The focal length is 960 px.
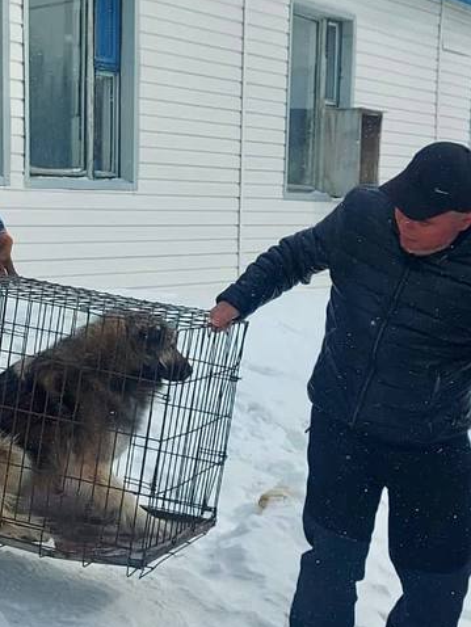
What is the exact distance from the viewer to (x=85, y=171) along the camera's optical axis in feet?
26.2

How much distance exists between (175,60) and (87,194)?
63.7 inches

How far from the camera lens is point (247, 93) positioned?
942 centimetres

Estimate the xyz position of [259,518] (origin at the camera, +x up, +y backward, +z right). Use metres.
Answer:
(-0.97, -4.52, 0.11)

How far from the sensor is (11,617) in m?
3.01

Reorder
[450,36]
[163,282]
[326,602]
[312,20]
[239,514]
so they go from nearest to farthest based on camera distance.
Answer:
[326,602]
[239,514]
[163,282]
[312,20]
[450,36]

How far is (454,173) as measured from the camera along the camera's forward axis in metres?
2.62

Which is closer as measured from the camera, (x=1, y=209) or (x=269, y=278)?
(x=269, y=278)

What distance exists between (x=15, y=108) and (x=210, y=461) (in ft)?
14.2

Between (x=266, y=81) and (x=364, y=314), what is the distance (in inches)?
279

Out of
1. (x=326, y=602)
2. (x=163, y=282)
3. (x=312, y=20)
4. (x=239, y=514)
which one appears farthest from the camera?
(x=312, y=20)

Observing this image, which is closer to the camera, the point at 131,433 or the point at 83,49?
the point at 131,433

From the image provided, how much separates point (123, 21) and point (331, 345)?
5.73 m

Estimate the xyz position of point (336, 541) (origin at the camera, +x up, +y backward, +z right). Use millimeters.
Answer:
(-708, -3001, 313)

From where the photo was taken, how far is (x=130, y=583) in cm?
359

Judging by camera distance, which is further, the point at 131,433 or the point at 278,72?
the point at 278,72

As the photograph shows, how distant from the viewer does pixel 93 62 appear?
7902 millimetres

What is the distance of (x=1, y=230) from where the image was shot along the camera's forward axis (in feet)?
11.7

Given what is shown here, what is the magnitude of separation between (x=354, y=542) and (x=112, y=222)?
539cm

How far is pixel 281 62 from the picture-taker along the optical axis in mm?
9760

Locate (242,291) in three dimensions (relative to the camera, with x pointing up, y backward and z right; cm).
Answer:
(7, -314, 2)

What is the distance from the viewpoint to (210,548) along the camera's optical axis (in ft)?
13.7

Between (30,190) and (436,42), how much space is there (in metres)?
6.87
